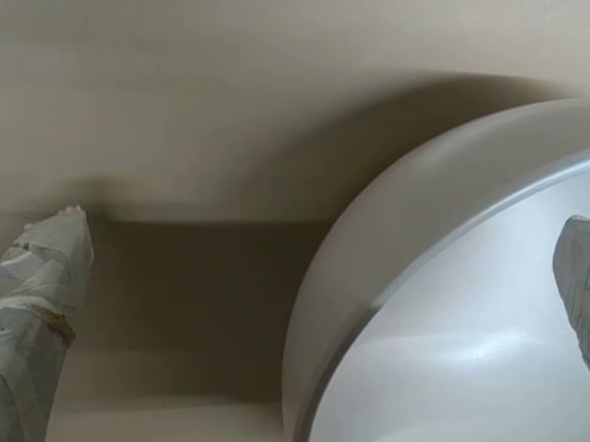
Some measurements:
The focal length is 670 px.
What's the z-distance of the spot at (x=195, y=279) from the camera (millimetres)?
162 millimetres.
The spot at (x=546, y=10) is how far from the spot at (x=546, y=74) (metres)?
Around 0.015 metres, point to point.
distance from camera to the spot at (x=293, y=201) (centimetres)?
About 15.7 centimetres.
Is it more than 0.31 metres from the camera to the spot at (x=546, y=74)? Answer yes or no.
no
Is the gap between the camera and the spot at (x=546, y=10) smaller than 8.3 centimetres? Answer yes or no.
no
